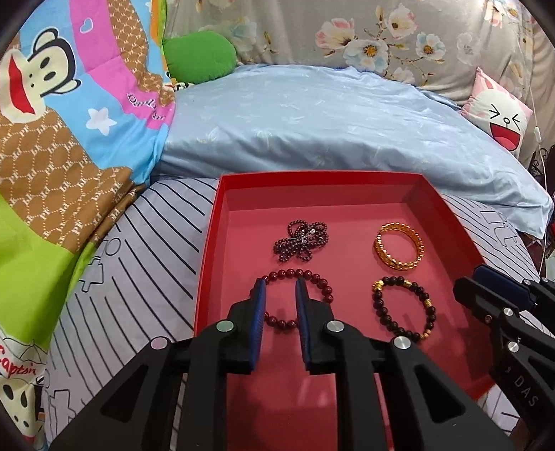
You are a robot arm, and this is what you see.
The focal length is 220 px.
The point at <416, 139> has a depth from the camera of 34.0 centimetres.
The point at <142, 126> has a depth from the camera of 31.8 centimetres.
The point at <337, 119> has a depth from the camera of 36.7 centimetres.
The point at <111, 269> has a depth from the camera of 18.7 centimetres.
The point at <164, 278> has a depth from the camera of 18.6 centimetres.
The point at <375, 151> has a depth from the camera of 30.3 centimetres.
